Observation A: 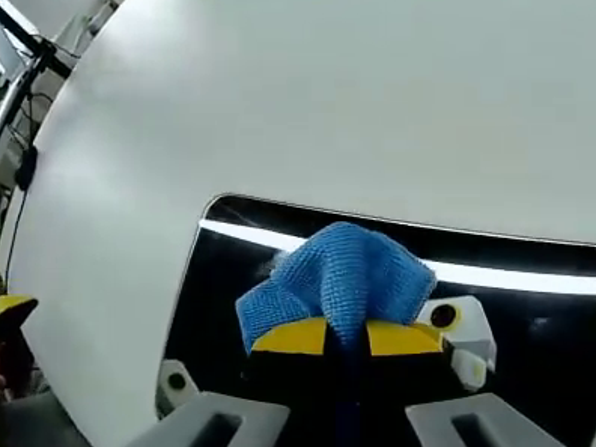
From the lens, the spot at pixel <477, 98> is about 5.7 inches away.
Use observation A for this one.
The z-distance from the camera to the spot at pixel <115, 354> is 8.0 inches.
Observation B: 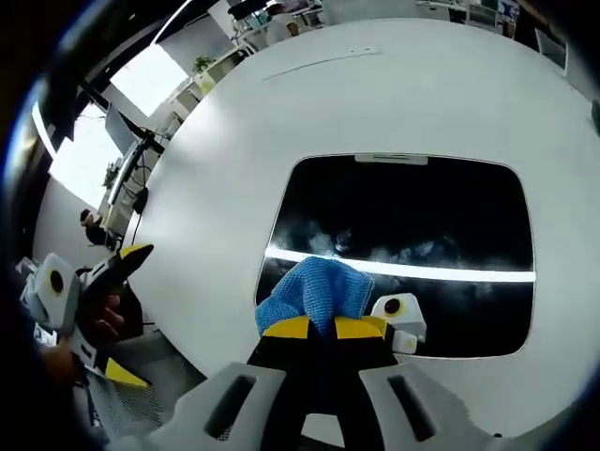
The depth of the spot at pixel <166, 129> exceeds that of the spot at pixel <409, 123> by 124.1 inches.
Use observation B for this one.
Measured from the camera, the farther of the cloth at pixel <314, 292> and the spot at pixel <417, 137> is the spot at pixel <417, 137>.
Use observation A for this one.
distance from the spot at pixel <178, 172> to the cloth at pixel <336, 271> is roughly 6.5 inches
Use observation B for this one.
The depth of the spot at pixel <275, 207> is 7.7 inches.
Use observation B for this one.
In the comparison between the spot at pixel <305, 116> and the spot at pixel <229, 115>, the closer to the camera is the spot at pixel <305, 116>.
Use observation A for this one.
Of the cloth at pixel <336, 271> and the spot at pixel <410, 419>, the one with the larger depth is the cloth at pixel <336, 271>.
